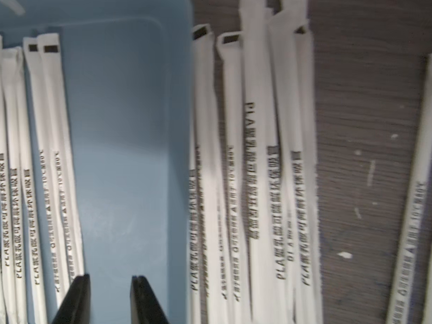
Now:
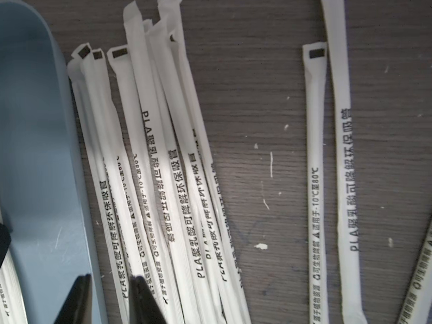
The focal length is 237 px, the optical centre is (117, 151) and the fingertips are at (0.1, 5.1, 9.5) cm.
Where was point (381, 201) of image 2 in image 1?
out of view
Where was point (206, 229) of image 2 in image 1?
[295, 230]
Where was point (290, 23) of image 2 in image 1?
[419, 30]
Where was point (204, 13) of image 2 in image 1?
[327, 9]
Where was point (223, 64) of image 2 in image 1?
[338, 64]
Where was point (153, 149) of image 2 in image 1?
[252, 142]
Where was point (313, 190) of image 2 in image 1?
[415, 204]
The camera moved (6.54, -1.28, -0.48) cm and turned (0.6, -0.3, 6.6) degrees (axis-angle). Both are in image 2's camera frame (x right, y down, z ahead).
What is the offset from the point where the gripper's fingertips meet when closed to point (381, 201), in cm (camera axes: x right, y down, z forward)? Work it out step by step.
In image 1: out of view, so can't triangulate
Depth by eye: about 15.4 cm
Right of the camera: about 17.2 cm
Down from the camera: about 3.0 cm
Offset = (right, down, depth) - fingertips = (17.2, 3.0, 15.4) - (0.1, 5.1, 9.5) = (17.1, -2.1, 5.9) cm
If I closed now, would that point be between the fingertips? no
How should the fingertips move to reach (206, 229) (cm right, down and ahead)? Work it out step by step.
In image 1: (295, 230)
Lens distortion: small
With the camera's turn undone = (295, 230) rotated by (-0.6, 0.3, -6.6) degrees = (306, 212)
Parallax in x = 306 - 206 = 100 px
Pixels from centre = 306 - 117 = 189 px
Depth = (focal length * move right - pixels from centre * move ahead) / parallax = (237 * 6.54 - 189 * (-0.48)) / 100 = (1549.98 - (-90.72)) / 100 = 1640.7 / 100 = 16.4 cm
Right of the camera: about 6.2 cm
Down from the camera: about 5.0 cm
Offset = (right, down, depth) - fingertips = (6.2, 5.0, 16.4) - (0.1, 5.1, 9.5) = (6.1, -0.1, 6.9) cm
If I closed now, would that point be between the fingertips? no
